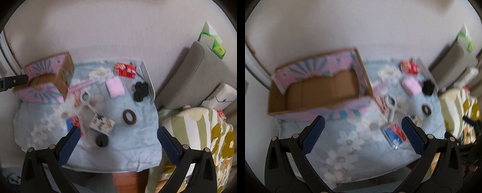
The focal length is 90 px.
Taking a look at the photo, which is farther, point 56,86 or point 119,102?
point 119,102

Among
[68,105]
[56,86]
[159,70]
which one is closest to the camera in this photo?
[56,86]

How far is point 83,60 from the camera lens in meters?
0.339

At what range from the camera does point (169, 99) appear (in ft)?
1.504

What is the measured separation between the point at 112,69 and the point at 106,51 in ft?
0.269

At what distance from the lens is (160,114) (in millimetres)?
541

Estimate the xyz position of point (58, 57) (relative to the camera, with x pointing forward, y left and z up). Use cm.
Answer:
(27.8, 24.5, 17.7)

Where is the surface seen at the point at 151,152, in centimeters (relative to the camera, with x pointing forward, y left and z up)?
(22.7, -9.8, -15.3)

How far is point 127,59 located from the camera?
361mm

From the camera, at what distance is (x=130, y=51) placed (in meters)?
0.329

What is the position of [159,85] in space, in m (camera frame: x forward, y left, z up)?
(0.525, -0.257, 0.099)

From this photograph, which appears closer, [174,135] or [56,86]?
[56,86]

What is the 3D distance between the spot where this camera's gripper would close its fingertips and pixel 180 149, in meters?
0.089

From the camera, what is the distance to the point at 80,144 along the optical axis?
0.232m

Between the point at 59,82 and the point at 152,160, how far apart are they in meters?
0.370

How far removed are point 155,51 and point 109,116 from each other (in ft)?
1.059

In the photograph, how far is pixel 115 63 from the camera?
0.375 meters

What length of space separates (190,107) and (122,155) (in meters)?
0.513

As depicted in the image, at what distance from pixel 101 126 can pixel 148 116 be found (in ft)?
0.485

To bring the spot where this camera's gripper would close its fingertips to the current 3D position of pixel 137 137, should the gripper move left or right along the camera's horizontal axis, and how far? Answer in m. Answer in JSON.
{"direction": "right", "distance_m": 0.056}

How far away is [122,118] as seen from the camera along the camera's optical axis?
277 millimetres

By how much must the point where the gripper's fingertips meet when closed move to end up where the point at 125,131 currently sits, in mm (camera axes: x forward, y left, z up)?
(128, -19, -53)

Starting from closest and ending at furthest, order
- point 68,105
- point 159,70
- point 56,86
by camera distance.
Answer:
point 56,86 < point 68,105 < point 159,70

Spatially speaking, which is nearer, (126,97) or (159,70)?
(126,97)

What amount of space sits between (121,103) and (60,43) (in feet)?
1.088

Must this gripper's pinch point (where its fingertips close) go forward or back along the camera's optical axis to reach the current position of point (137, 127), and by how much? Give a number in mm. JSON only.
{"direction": "forward", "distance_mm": 133}

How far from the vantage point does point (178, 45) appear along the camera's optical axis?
27.7 cm
